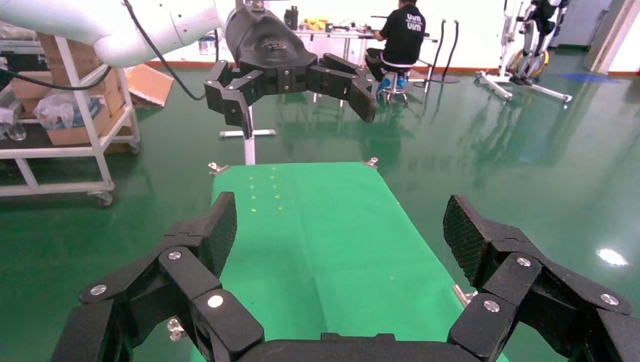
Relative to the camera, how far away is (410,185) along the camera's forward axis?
2308mm

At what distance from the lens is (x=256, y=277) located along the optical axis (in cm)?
76.8

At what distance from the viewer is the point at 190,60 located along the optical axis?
405.6 cm

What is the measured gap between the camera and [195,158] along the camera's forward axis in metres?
2.285

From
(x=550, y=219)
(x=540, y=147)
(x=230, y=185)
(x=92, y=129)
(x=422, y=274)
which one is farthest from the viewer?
(x=540, y=147)

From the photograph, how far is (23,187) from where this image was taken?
1.739 metres

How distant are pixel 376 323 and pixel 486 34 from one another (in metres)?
4.800

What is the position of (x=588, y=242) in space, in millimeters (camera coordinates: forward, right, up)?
(1887, 1542, -336)

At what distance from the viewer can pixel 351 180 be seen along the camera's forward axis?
1149mm

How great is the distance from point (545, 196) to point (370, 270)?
2.036 meters

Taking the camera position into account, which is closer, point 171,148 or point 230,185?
point 230,185

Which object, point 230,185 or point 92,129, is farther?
point 92,129

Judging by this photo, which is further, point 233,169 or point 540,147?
point 540,147

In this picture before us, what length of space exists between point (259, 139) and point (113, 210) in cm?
130.5

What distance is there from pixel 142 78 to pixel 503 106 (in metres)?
3.748

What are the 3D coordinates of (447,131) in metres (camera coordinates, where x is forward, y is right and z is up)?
(3.072, 1.169, 0.496)

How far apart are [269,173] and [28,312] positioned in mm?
1089

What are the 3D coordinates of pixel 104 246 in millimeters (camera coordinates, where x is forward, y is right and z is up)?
(1557, -1038, -298)

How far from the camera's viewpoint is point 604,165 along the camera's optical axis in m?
2.635

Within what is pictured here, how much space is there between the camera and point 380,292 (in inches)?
29.55

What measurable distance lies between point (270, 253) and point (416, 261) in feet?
1.215

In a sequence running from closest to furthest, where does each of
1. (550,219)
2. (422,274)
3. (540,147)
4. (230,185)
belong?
(422,274) < (230,185) < (550,219) < (540,147)

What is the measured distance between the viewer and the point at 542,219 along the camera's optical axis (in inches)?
80.59
